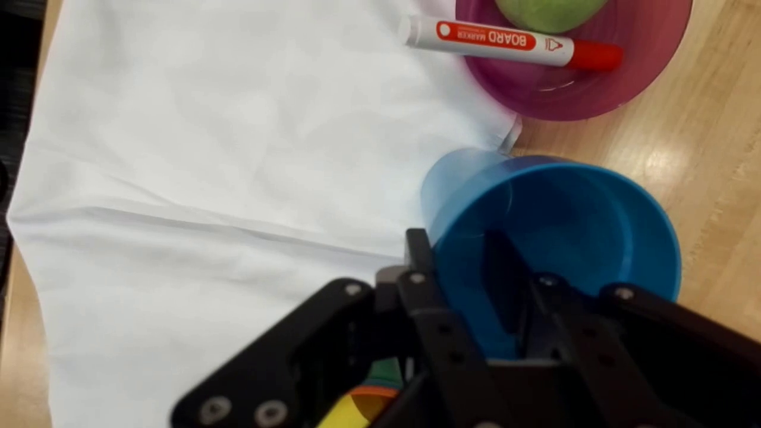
distance from camera to the magenta bowl near (570, 101)?
25.4 cm
the red-and-white board marker near (499, 43), width
1.5 cm
Quick one: depth of the tall blue cup near (594, 219)?
18.4 cm
